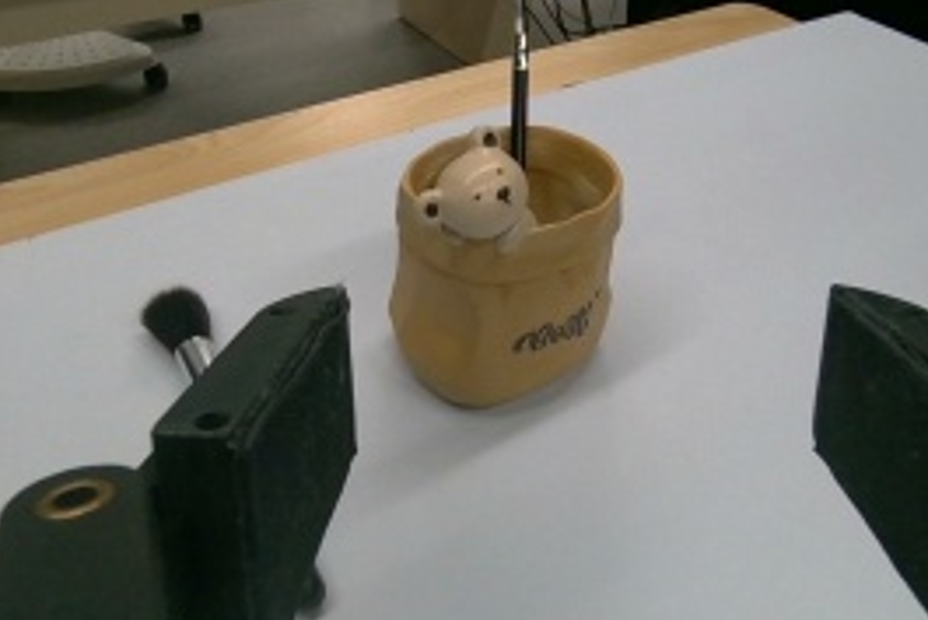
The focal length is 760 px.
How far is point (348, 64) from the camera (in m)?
1.922
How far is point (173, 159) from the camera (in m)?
0.446
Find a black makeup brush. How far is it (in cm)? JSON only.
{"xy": [176, 317], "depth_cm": 29.5}
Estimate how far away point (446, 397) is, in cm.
27.8
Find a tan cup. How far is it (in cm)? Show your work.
Pixel: (499, 313)
Edge pixels: (400, 259), (606, 272)
Apparent size = √((606 - 400)² + (272 - 259)²) = 206 px
True size ≈ 7.2 cm
Depth = focal length · true size / apparent size = 760 · 7.2 / 206 = 26.6 cm
